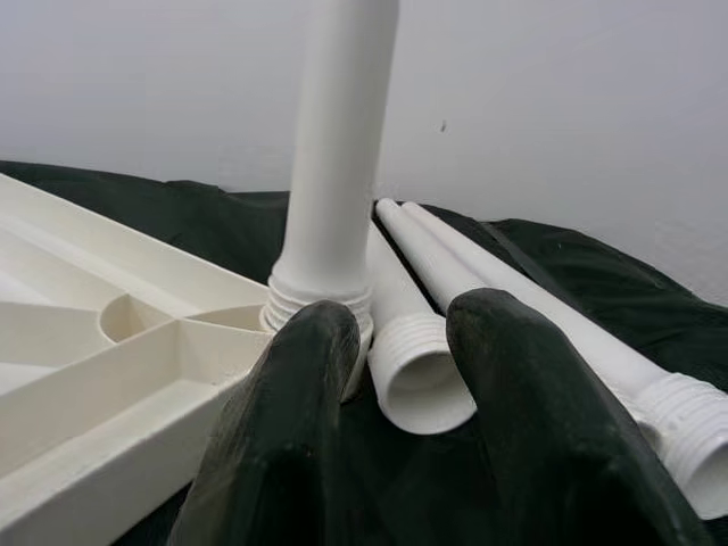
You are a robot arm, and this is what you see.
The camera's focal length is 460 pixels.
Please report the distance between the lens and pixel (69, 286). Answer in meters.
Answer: roughly 0.27 meters
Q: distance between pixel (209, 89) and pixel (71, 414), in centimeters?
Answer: roughly 44 centimeters
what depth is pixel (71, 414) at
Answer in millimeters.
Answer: roughly 178 millimeters
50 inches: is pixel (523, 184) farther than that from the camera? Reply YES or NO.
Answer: NO
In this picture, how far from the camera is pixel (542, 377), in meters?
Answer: roughly 0.06 meters
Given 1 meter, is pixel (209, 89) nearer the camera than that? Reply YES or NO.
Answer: YES
